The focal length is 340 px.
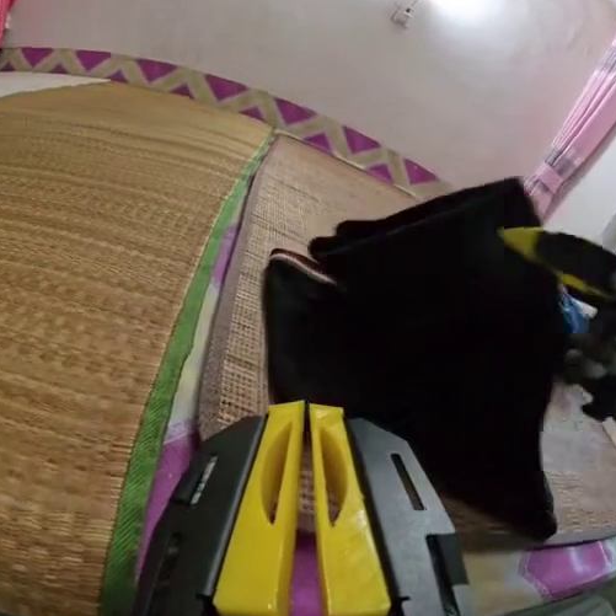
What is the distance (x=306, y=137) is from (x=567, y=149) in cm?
147.9

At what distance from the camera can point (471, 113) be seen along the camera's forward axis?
181.1cm

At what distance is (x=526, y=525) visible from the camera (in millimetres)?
288

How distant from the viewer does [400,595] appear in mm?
50

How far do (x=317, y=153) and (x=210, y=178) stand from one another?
1154 mm

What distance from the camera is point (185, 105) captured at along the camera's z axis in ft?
4.390

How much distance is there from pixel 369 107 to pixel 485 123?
69.4 centimetres

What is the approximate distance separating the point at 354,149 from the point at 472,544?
6.743 ft

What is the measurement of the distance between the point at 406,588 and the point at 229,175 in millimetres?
723

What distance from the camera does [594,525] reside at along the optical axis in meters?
0.350

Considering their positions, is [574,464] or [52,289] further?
[574,464]

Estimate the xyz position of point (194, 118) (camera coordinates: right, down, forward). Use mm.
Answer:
(-385, -680, 1118)

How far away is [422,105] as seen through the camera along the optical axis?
1816 mm

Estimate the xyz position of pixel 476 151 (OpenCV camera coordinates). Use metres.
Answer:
(1.006, -1.016, 1.938)

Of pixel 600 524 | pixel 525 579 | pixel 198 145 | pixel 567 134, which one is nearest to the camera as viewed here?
pixel 525 579

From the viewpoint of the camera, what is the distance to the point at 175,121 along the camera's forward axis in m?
0.966

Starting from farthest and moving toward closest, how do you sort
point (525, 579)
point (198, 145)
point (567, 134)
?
point (567, 134) > point (198, 145) > point (525, 579)

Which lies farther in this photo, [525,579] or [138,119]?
[138,119]

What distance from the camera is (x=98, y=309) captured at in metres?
0.260

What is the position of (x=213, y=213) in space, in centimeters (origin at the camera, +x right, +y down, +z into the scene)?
(-13.4, -14.1, 49.1)

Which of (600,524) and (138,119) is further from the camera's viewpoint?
(138,119)

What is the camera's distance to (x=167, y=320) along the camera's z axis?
0.288m

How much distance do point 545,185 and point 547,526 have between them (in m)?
2.075
